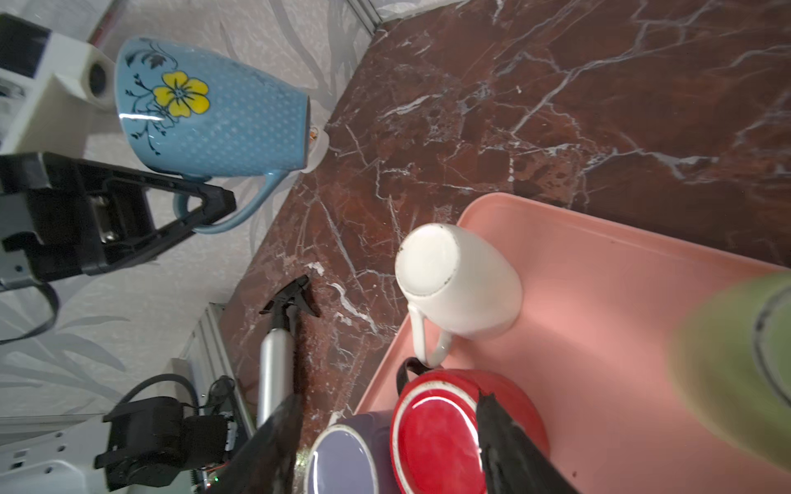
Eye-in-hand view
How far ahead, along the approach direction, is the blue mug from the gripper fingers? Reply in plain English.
Along the tool axis, the blue mug sits beyond the tool tip by 0.132 meters.
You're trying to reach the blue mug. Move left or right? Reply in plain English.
The side of the gripper that the blue mug is on is the left.
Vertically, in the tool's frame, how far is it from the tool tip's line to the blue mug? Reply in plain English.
Relative to where the jaws point in the wrist view, the blue mug is 0.074 meters up.
